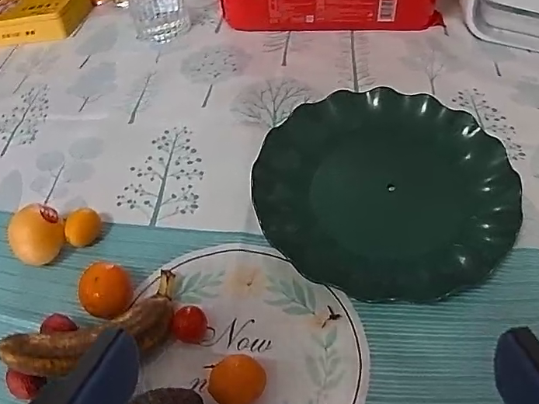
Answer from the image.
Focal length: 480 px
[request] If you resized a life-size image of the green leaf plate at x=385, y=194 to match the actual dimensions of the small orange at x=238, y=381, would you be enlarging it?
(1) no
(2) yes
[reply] 1
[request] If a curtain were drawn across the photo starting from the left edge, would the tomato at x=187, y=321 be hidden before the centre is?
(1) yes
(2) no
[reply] 1
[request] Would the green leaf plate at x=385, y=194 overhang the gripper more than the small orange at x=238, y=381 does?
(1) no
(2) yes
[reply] 2
